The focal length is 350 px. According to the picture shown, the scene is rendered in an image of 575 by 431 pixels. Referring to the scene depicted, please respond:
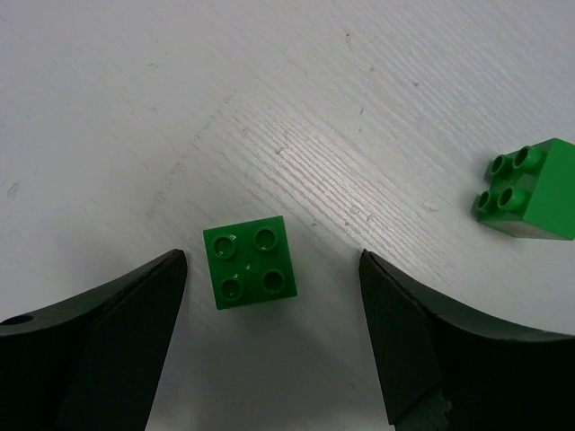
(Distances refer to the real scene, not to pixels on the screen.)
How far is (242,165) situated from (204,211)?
1.01 inches

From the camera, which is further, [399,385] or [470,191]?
[470,191]

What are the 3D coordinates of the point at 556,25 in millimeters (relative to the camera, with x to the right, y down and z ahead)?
(116, -84, 151)

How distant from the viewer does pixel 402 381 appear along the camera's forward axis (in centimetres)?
9.7

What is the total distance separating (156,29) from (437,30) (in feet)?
0.406

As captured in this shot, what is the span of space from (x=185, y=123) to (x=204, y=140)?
1.1cm

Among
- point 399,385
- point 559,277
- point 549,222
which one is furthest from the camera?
point 559,277

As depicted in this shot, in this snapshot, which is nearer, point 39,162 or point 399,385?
point 399,385

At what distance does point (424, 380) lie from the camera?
8.2cm

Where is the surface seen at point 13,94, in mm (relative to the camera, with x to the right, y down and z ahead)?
(-122, -56, 155)

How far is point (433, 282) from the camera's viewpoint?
150mm

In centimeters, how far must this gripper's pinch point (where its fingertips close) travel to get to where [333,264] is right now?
2.6

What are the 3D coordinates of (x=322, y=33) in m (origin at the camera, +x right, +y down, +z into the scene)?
(0.015, -0.082, 0.153)

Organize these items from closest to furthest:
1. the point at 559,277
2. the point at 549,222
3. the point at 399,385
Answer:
1. the point at 399,385
2. the point at 549,222
3. the point at 559,277

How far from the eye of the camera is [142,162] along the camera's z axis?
0.154m

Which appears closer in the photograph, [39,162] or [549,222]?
[549,222]

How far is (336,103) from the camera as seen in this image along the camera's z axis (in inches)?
6.00

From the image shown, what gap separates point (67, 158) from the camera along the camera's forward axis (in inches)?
6.08

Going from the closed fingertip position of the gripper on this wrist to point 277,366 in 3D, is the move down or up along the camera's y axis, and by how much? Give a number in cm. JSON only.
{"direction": "down", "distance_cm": 4.6}

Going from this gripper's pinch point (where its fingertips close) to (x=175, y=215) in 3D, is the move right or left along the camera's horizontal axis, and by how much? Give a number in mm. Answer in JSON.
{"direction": "left", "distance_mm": 42}

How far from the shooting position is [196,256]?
0.152 m

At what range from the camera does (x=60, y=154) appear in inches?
6.08

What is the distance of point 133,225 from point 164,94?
5.9cm

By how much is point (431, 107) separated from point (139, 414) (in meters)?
0.158

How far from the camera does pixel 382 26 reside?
152 millimetres

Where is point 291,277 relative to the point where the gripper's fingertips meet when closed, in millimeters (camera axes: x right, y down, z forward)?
(8, 5, -17)
